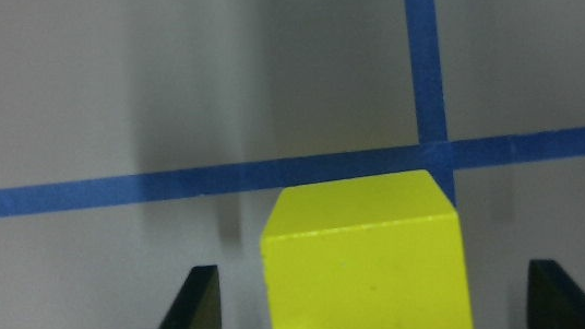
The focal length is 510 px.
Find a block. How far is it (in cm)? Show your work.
Location: (362, 266)
Edges: (265, 283), (464, 259)
Apparent size = √((464 − 265)² + (283 − 259)²) = 200 px
Physical size ≈ 4.9 cm
Distance from the camera = focal length × physical size ÷ apparent size = 510 × 4.9 ÷ 200 = 12.5 cm
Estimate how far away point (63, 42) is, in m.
0.172
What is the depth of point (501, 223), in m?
0.173
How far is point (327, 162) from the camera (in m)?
0.173
